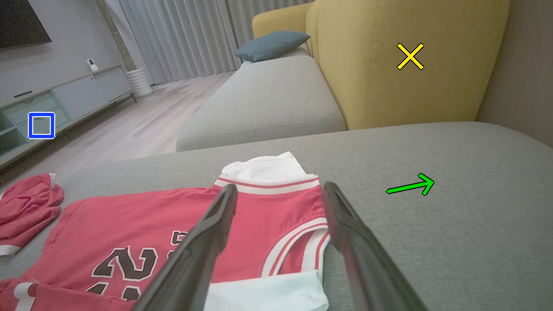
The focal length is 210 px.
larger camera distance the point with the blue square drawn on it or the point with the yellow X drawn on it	The point with the blue square drawn on it.
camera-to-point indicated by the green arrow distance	28.4 centimetres.
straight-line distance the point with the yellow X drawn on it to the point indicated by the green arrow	31.9 centimetres.
